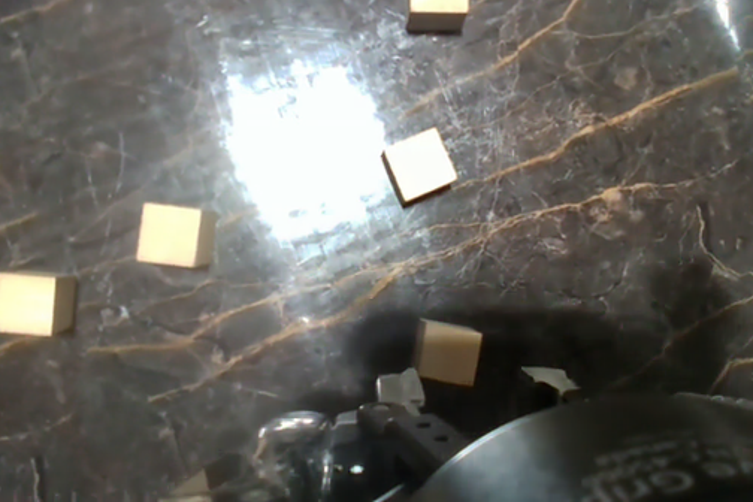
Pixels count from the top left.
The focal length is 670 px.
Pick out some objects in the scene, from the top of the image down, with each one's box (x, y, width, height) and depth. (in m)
1. wooden cube: [382, 128, 75, 77]; 0.229 m
2. wooden cube: [136, 203, 81, 64]; 0.224 m
3. wooden cube: [415, 320, 68, 67]; 0.229 m

